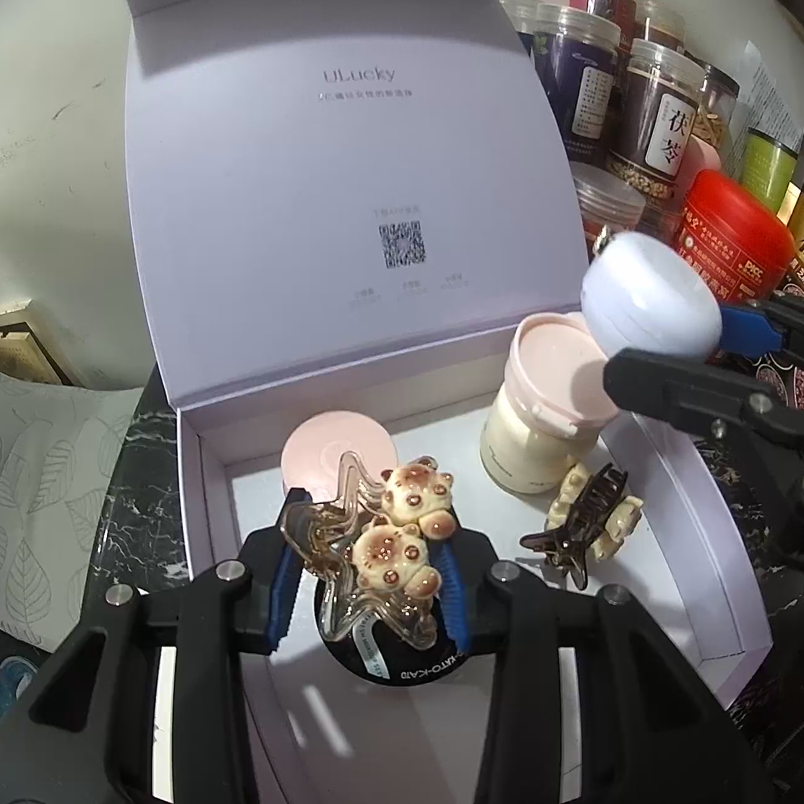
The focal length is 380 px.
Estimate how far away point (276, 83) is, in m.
0.125
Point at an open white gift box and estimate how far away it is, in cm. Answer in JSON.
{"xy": [208, 495], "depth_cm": 15.3}
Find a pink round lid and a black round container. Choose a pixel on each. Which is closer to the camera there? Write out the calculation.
Pink round lid: at (318, 451), depth ≈ 16.1 cm
Black round container: at (399, 655), depth ≈ 11.3 cm
Comparison: 11.3 < 16.1
Closer to the camera: black round container
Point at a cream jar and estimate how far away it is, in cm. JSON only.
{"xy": [536, 433], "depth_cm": 14.6}
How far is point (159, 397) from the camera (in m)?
0.224
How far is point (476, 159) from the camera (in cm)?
15.2
